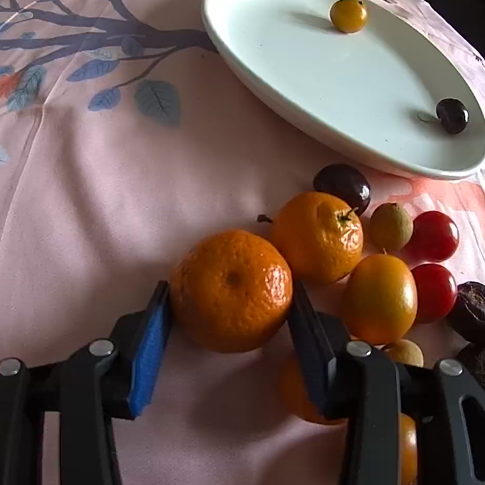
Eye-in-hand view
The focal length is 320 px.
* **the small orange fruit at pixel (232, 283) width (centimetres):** 4.3
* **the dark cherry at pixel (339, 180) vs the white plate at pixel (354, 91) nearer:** dark cherry
